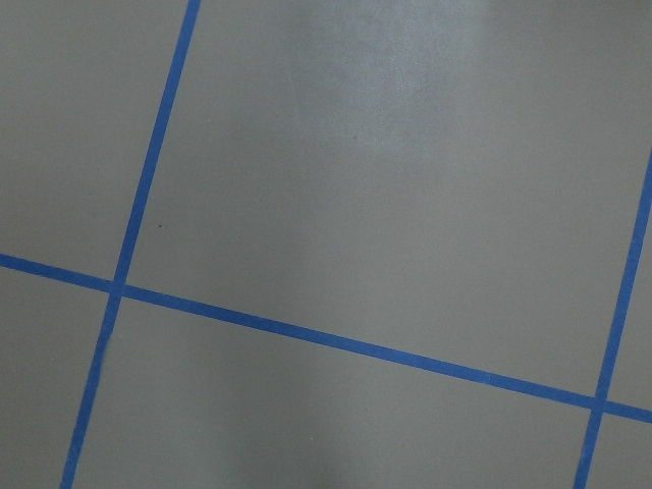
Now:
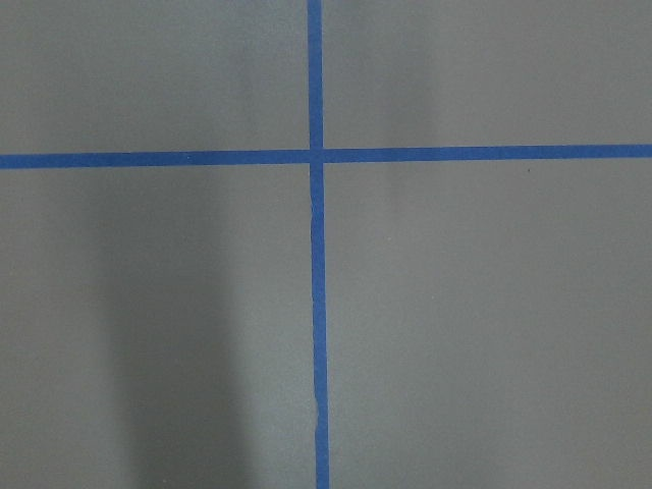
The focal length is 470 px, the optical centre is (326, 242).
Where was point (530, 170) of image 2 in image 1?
out of view
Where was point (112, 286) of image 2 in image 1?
[391, 471]
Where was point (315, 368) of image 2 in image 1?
out of view
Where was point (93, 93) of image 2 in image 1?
[423, 302]
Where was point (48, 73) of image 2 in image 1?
[391, 276]
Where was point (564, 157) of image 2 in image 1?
out of view
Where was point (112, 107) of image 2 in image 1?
[435, 318]
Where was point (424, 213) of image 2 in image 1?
out of view
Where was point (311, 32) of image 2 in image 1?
[619, 297]
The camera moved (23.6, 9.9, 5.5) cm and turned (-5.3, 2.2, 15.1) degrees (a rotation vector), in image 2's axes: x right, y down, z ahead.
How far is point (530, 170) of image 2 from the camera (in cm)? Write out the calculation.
Match in image 1: out of view, so can't triangulate
Depth by eye ≈ 35.7 cm
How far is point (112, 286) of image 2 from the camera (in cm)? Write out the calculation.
Match in image 1: (391, 471)
Lens distortion: small
With the camera's turn undone = (391, 471) rotated by (5.3, -2.2, -15.1) degrees = (420, 397)
Parallax in x = 420 - 112 = 308 px
Pixels from centre = 420 - 326 = 94 px
Depth = (focal length · move right - pixels from centre · move ahead) / parallax = (470 · 23.6 - 94 · 5.5) / 308 = (11092 - 517) / 308 = 10575 / 308 = 34.3 cm
